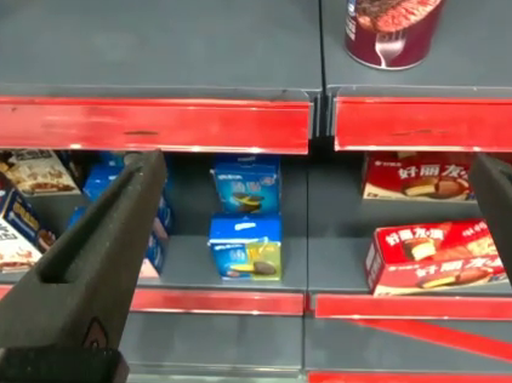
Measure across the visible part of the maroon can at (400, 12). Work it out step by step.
Actual size ≈ 6.2 cm
Edges: (347, 10), (440, 15)
Size in pixels = √((440 − 347)² + (15 − 10)²) = 93 px
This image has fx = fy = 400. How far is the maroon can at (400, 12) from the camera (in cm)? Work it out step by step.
Distance = focal length × actual size / size in pixels = 400 × 6.2 / 93 = 26.7 cm
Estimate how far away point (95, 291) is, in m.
0.079
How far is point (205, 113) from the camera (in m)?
0.286
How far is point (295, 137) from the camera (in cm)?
29.2
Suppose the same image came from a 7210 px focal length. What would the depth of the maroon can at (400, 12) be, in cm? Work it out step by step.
Distance = focal length × actual size / size in pixels = 7210 × 6.2 / 93 = 480.7 cm
